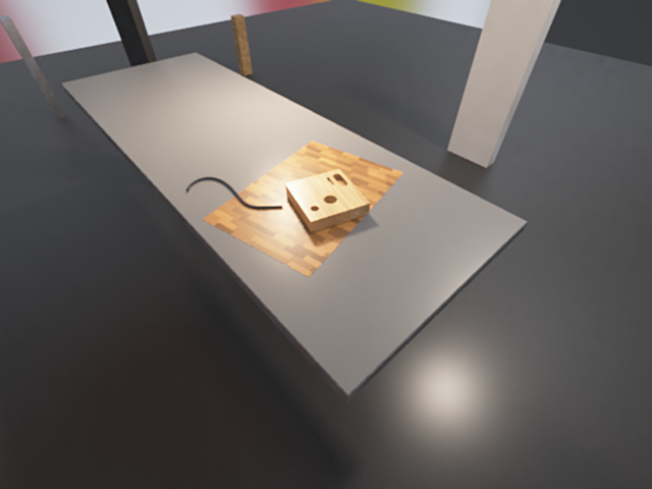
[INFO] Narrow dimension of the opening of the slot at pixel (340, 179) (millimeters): 21
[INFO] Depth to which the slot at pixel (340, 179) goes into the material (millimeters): 13
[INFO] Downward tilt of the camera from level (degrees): 46
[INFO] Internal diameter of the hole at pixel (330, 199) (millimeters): 29
